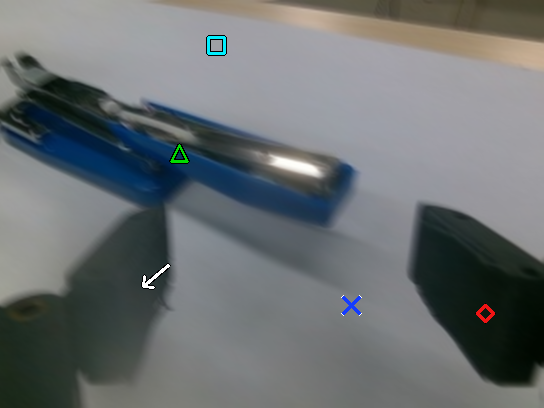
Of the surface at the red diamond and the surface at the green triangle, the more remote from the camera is the surface at the green triangle.
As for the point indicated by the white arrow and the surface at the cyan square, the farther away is the surface at the cyan square.
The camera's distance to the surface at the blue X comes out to 138 mm.
